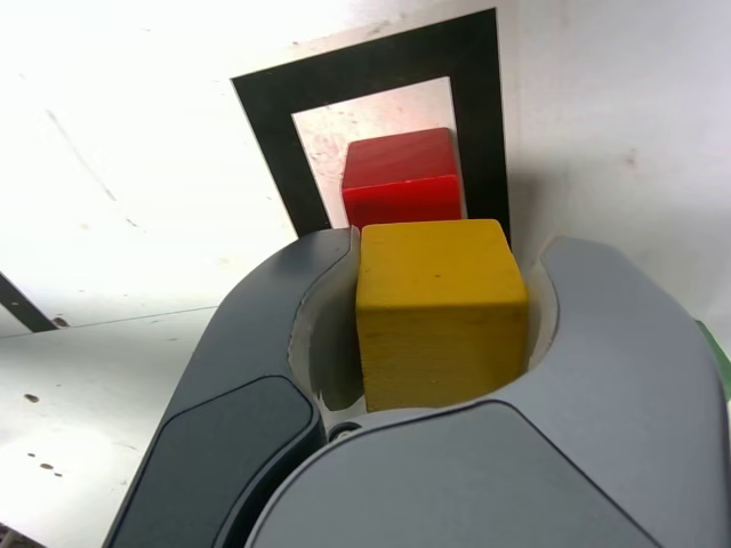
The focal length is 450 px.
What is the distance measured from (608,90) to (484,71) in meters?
0.046

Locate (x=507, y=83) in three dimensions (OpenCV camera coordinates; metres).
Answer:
(0.053, -0.070, 0.162)

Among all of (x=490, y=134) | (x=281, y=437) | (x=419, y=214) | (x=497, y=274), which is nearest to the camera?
(x=281, y=437)

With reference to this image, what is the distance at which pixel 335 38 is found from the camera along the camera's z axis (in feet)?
0.512

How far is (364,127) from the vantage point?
0.176 meters

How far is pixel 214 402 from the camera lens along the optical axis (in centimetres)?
7.2

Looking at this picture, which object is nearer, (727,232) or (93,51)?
(93,51)

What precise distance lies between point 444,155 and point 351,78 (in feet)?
0.151

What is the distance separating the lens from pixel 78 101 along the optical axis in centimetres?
17.6

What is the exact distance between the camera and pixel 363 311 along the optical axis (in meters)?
0.102

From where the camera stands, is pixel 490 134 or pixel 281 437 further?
pixel 490 134

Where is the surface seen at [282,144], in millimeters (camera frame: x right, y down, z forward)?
(-33, -54, 183)

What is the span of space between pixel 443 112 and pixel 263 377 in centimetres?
13.3

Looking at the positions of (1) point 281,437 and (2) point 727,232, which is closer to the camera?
(1) point 281,437

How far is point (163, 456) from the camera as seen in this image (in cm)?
6.5

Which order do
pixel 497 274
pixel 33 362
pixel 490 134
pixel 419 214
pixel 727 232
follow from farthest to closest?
pixel 33 362, pixel 727 232, pixel 490 134, pixel 419 214, pixel 497 274

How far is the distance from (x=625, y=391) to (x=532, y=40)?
0.442ft

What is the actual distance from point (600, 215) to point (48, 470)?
0.491 meters

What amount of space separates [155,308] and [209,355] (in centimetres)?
19.4

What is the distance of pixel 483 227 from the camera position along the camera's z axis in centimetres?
12.4

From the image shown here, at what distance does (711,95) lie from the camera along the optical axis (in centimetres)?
16.0

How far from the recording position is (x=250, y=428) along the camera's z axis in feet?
0.221

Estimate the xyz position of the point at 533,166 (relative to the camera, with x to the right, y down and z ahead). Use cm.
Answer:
(7.1, -4.5, 18.2)
